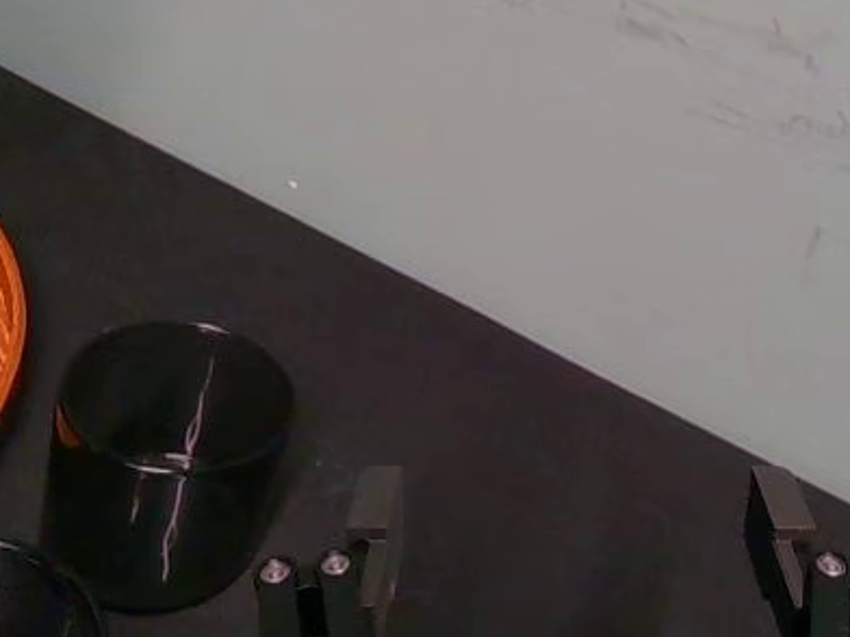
[request] how long the dark cup at x=174, y=412 in real life
In metres, please. Tell me briefly.
[reply] At its longest, the dark cup at x=174, y=412 measures roughly 0.08 m.
[request] Tell me how wide the dark cup at x=174, y=412 is. In metres, please. Tell me briefly.
[reply] The breadth of the dark cup at x=174, y=412 is about 0.06 m.
[request] Give me the depth of the dark cup at x=174, y=412. In metres, please. Tell me briefly.
[reply] The dark cup at x=174, y=412 lies at roughly 0.28 m from the camera.
